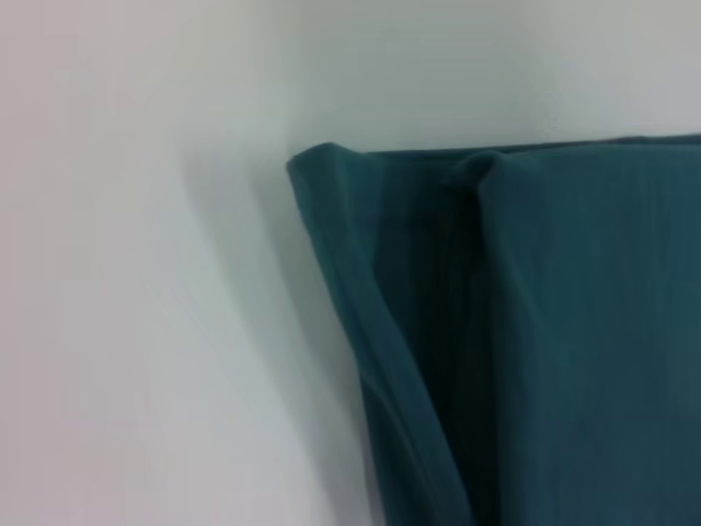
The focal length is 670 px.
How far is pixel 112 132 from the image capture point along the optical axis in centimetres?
19.7

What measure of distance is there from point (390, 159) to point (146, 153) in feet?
0.265

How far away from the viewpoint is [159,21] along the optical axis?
0.205 metres

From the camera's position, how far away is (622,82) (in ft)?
0.928

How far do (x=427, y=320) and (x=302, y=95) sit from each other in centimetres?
8.7

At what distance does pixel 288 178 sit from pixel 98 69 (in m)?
0.064

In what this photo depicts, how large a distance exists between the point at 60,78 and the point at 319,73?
3.17 inches

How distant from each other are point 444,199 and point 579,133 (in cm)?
7.3

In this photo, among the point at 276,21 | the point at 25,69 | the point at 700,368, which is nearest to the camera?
the point at 25,69

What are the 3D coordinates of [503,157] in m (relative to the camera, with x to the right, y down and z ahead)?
(0.058, -0.040, 0.243)

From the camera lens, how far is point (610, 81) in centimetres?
28.0

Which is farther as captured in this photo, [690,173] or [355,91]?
[690,173]

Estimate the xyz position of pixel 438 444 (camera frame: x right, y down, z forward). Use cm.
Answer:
(3.1, 5.8, 21.9)

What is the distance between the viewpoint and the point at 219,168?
207mm

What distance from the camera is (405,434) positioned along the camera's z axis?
8.51 inches

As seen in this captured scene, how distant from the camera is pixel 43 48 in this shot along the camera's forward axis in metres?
0.193

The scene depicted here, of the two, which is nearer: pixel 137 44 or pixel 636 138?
pixel 137 44

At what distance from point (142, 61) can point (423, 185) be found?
100 millimetres

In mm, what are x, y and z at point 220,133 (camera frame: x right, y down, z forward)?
(-38, -42, 209)

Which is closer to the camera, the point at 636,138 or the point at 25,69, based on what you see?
the point at 25,69

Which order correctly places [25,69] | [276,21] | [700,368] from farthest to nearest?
[700,368] → [276,21] → [25,69]

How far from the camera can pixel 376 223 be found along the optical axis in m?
0.229

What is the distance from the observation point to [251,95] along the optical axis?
0.215 meters
